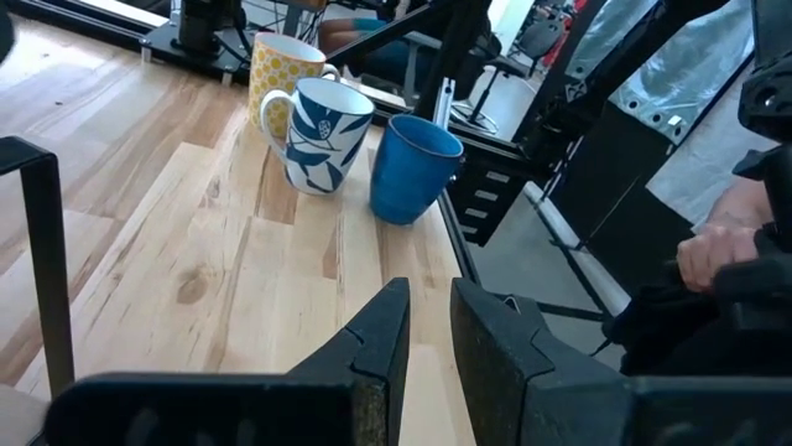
how far is the handle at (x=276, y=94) from the camera along each axis (x forward, y left, z up)? give three numbers in centimeters.
(39.1, 12.0, 12.9)
